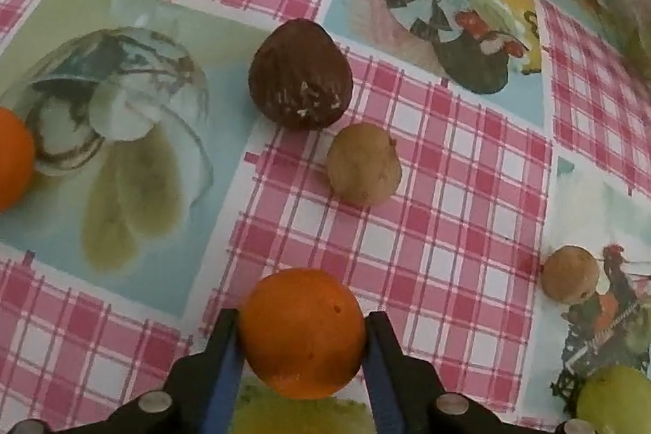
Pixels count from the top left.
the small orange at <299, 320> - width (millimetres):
33
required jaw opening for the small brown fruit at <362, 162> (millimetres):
23
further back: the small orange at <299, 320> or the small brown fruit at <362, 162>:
small brown fruit
